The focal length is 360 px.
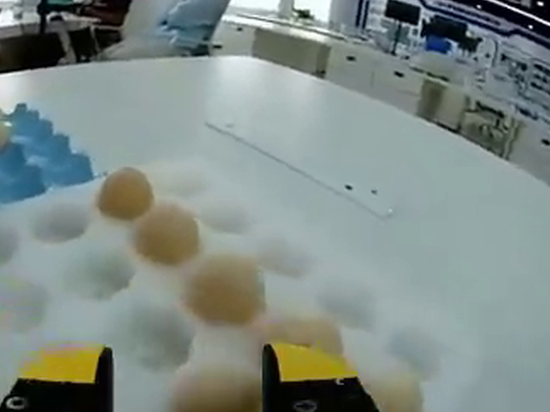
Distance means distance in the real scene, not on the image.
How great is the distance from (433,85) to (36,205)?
2.924 metres

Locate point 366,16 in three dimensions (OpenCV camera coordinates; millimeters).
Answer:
(2031, -3667, 6315)

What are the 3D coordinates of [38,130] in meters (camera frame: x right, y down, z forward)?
(-0.247, -0.079, 0.312)

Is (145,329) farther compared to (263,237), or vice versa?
(263,237)

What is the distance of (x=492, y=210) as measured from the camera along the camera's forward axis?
47.8 centimetres

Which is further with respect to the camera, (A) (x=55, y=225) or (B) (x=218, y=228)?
(B) (x=218, y=228)

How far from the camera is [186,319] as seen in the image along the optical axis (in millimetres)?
171

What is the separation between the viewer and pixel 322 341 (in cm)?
15.8

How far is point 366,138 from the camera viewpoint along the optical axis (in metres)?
0.610

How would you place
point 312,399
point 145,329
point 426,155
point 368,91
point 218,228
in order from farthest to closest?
point 368,91, point 426,155, point 218,228, point 145,329, point 312,399

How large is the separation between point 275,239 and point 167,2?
14.225 feet

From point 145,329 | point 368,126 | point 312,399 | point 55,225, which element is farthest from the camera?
point 368,126

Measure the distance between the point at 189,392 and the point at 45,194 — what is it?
0.181 meters

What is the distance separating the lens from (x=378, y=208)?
395mm

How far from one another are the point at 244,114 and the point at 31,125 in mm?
343

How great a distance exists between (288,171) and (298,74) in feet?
2.441

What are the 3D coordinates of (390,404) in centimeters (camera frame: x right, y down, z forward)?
(5.5, 8.6, 13.5)

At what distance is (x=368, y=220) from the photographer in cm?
36.5

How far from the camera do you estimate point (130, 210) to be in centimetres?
22.5

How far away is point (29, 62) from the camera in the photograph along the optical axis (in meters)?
1.755

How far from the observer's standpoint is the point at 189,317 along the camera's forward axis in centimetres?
17.3

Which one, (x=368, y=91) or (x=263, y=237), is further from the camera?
(x=368, y=91)

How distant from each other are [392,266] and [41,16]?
6.505 feet
